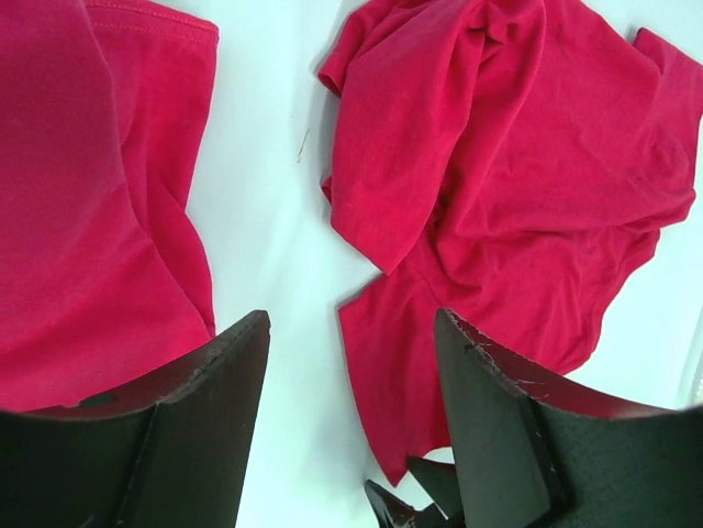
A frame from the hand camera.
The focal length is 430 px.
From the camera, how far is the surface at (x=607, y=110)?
44.2 centimetres

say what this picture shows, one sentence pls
Two pieces of red fabric, likely clothing, lie on a white surface with dark gripper fingers at the bottom of the frame.

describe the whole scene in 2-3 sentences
A wrist or gripper camera looks down at a white surface with red cloth on it. One piece runs off the left edge, and a more crumpled one lies on the right. Two dark gripper fingers reach in from the bottom corners, with another small black part near the bottom.

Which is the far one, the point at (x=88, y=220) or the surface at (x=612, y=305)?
the surface at (x=612, y=305)

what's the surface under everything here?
Plain white surface

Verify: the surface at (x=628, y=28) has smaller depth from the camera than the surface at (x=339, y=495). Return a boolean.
false

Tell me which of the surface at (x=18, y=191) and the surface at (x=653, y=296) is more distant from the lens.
the surface at (x=653, y=296)

